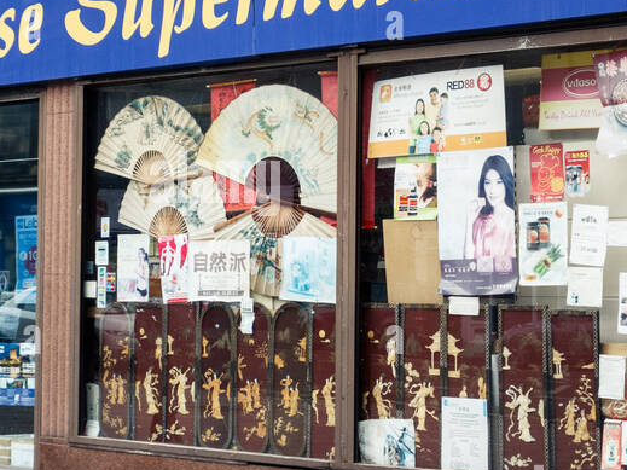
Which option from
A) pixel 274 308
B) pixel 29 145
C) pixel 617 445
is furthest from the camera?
pixel 29 145

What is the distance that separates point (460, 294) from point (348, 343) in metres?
0.83

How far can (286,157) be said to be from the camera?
1000 cm

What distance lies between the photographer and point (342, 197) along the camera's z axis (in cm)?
956

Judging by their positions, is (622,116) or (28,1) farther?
(28,1)

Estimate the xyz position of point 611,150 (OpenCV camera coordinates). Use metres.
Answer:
(1.64, -0.47, 8.54)

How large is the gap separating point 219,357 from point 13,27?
309 cm

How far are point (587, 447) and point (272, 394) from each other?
2.28m

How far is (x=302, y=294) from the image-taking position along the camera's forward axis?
983 cm

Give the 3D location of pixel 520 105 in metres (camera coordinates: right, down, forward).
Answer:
(1.18, -0.74, 8.88)

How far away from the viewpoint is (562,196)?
8703 mm

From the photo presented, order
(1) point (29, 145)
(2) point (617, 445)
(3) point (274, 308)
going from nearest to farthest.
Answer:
1. (2) point (617, 445)
2. (3) point (274, 308)
3. (1) point (29, 145)

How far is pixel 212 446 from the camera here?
1027cm

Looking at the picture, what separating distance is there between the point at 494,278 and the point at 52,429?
390 cm

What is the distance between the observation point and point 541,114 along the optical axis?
881 centimetres

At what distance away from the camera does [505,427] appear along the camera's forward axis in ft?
29.0

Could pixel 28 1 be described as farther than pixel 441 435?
Yes

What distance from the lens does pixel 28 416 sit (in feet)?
39.2

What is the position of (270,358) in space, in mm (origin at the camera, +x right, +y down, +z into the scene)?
(-286, 806, 9984)

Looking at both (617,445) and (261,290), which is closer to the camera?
(617,445)

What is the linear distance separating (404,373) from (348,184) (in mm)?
1221

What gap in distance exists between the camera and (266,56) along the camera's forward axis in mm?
9943

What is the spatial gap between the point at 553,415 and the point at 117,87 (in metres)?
4.17
